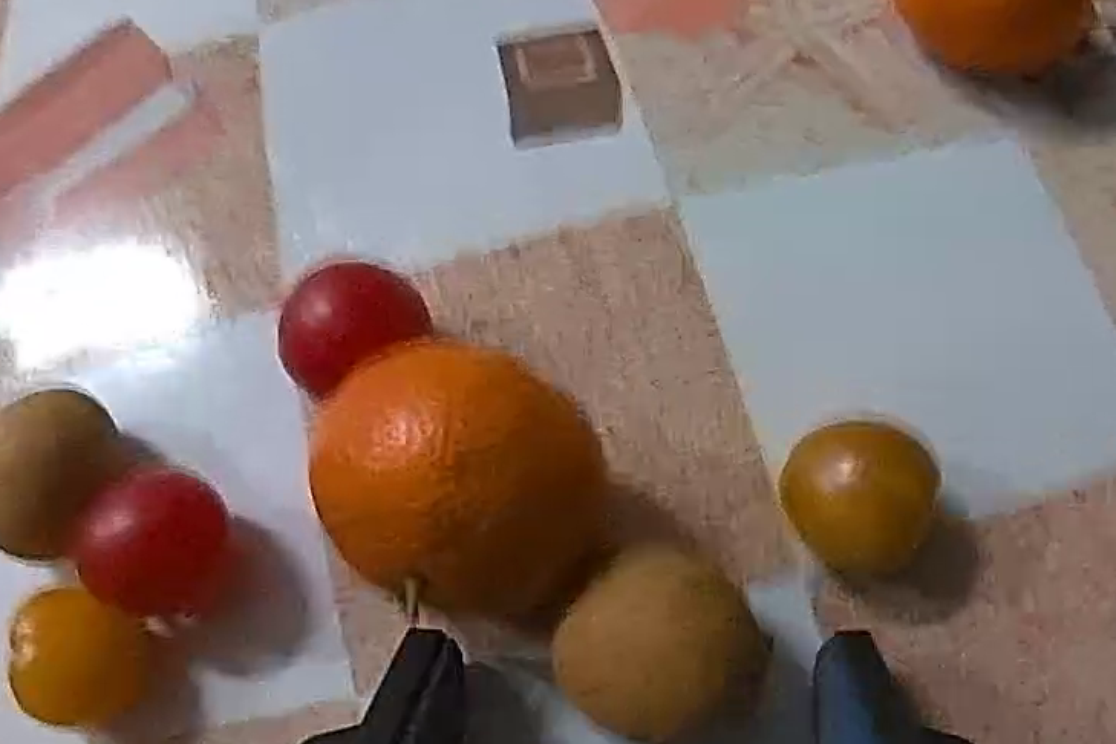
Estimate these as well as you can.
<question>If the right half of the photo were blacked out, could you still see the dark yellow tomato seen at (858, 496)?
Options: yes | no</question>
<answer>no</answer>
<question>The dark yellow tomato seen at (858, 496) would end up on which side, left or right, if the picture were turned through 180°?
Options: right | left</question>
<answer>left</answer>
